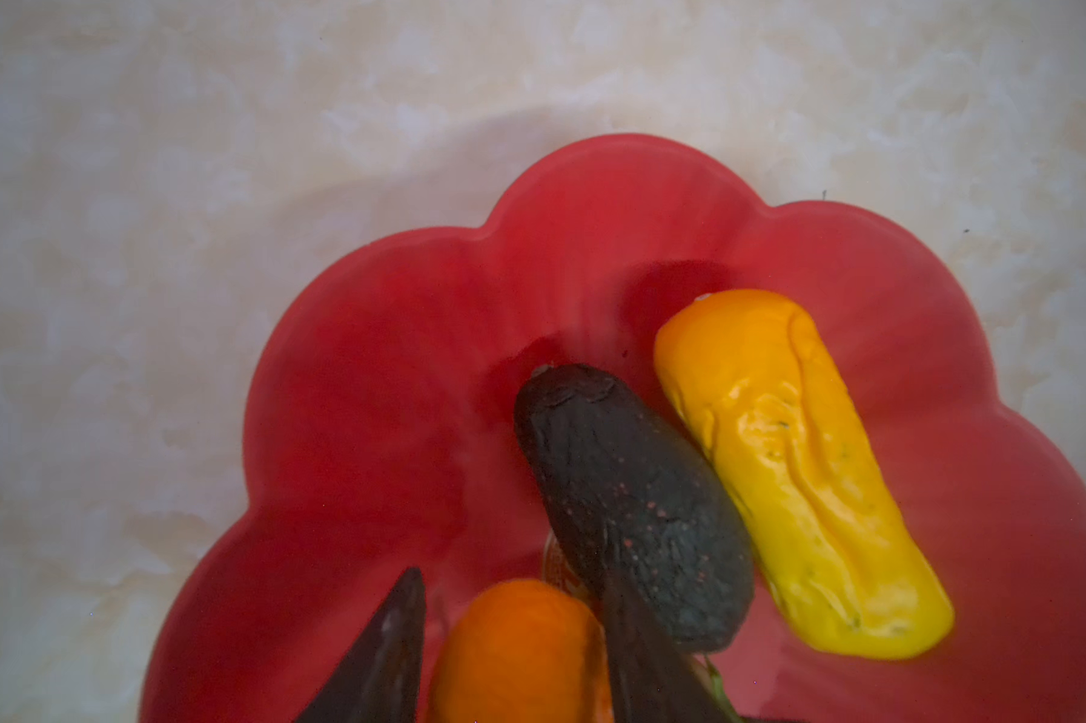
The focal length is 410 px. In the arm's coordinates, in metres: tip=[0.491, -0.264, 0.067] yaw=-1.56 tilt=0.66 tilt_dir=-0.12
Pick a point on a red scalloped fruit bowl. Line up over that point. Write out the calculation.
Red scalloped fruit bowl: pixel (387, 469)
Spot straight below the gripper: (509, 594)
Offset right in the image ≈ -0.035 m
Offset up in the image ≈ 0.024 m
Image right, in the arm's axes = (cos(yaw), sin(yaw)) = (cos(-1.56), sin(-1.56)) = (0.011, -1.000)
Image up, in the arm's axes = (-sin(yaw), cos(yaw)) = (1.000, 0.011)
Move = offset right × image right + offset up × image up = -0.035 × (0.011, -1.000) + 0.024 × (1.000, 0.011) = (0.024, 0.035) m
Target = tip + move = (0.491, -0.264) + (0.024, 0.035) = (0.515, -0.229) m
Distance to move = √(0.024² + 0.035²) = 0.042 m
Lined up already (within 0.02 m)? 0.042 ≥ 0.02, so no
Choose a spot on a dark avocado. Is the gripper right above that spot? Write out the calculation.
Dark avocado: pixel (641, 512)
Spot straight below the gripper: (509, 594)
Offset right in the image ≈ 0.035 m
Offset up in the image ≈ 0.015 m
Image right, in the arm's axes = (cos(yaw), sin(yaw)) = (cos(-1.56), sin(-1.56)) = (0.011, -1.000)
Image up, in the arm's axes = (-sin(yaw), cos(yaw)) = (1.000, 0.011)
Move = offset right × image right + offset up × image up = 0.035 × (0.011, -1.000) + 0.015 × (1.000, 0.011) = (0.015, -0.035) m
Target = tip + move = (0.491, -0.264) + (0.015, -0.035) = (0.506, -0.299) m
Distance to move = √(0.015² + (-0.035)²) = 0.038 m
Lined up (within 0.02 m)? 0.038 ≥ 0.02, so no
